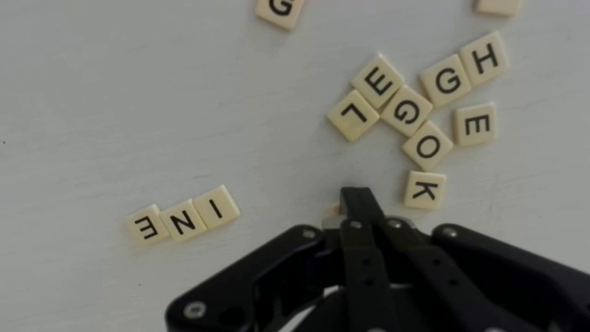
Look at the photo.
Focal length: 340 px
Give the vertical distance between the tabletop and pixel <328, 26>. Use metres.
roughly 0.000 meters
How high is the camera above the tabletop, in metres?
roughly 0.164 meters
